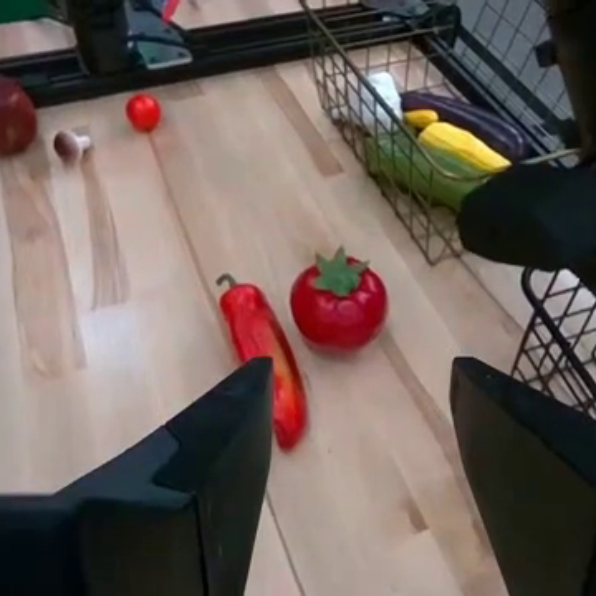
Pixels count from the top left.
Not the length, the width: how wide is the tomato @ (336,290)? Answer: ~6.6 centimeters.
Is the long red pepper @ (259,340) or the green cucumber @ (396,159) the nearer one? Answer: The long red pepper.
